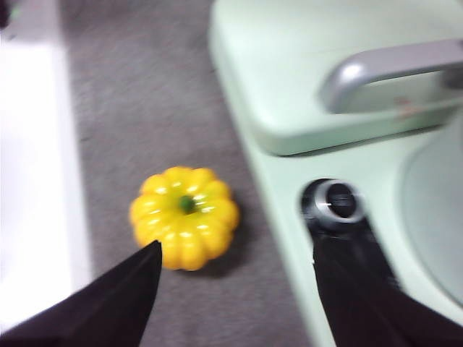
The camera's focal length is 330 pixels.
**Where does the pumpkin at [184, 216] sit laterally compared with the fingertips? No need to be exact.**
left by 4 centimetres

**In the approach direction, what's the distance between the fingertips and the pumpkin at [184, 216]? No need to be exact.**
11 centimetres

